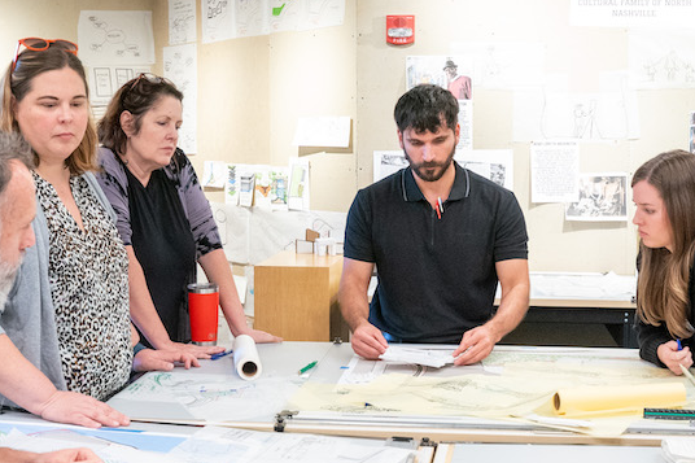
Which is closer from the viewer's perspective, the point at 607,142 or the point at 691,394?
the point at 691,394

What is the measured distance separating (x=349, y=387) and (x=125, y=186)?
106 centimetres

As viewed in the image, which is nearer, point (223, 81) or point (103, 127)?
point (103, 127)

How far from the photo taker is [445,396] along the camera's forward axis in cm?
244

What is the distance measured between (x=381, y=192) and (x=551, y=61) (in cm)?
189

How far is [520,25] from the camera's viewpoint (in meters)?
5.00

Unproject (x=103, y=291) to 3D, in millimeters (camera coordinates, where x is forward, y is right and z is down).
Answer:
(2534, -598, 148)

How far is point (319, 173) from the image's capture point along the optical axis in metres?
5.22

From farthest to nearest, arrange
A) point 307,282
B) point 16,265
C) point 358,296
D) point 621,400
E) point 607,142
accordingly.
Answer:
point 607,142 > point 307,282 > point 358,296 > point 621,400 > point 16,265

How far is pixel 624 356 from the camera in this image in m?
2.88

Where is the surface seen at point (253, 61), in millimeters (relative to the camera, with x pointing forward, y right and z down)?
(5525, -491, -878)

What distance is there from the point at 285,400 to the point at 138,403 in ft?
1.13

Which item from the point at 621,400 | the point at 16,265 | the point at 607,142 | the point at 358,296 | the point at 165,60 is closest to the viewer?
the point at 16,265

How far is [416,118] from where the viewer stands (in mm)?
3223

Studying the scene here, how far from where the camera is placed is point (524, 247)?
3.36m

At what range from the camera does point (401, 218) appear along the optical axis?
11.1 feet

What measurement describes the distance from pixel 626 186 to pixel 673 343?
7.87ft

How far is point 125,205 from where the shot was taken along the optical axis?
3.05 metres

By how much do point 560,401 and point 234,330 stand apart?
3.74ft

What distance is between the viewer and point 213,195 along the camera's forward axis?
19.0ft

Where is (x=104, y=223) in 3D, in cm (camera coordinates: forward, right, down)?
(263, -61, -2)

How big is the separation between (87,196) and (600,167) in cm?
298

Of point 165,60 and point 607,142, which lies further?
point 165,60
